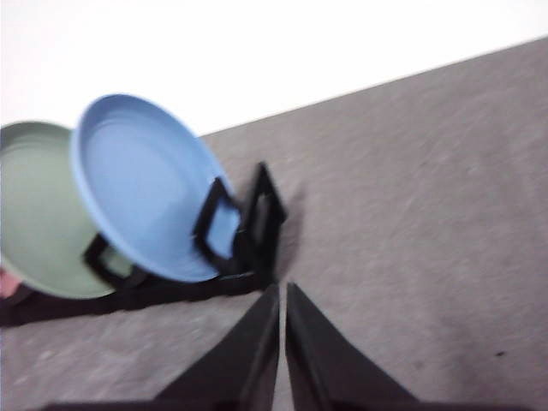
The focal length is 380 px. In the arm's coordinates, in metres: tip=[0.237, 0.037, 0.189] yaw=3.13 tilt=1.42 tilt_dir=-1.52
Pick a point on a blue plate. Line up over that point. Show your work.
Blue plate: at (146, 183)
Where the gripper would land: below the picture
Offset right in the picture ≈ -0.158 m
Offset up in the picture ≈ 0.250 m
Picture right, in the arm's axes = (cos(yaw), sin(yaw)) = (cos(3.13), sin(3.13)) = (-1.000, 0.012)
Picture up, in the arm's axes = (-sin(yaw), cos(yaw)) = (-0.012, -1.000)
Move = offset right × picture right + offset up × picture up = -0.158 × (-1.000, 0.012) + 0.250 × (-0.012, -1.000) = (0.155, -0.252) m
New position = tip + move = (0.237, 0.037) + (0.155, -0.252) = (0.392, -0.215) m
Distance to move = √(0.155² + (-0.252)²) = 0.296 m
Lined up to begin with (within 0.02 m)? 0.296 ≥ 0.02, so no
